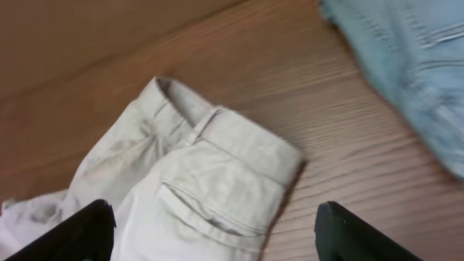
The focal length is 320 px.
Q: How far forward until the jaws are level with the cloth seen at column 191, row 171?
A: Ignoring sideways offset, the cloth seen at column 191, row 171 is ahead of the fingertips along the approach axis by 18.7 centimetres.
Q: Say whether the cloth seen at column 191, row 171 is left of the gripper. Yes or no?
A: Yes.
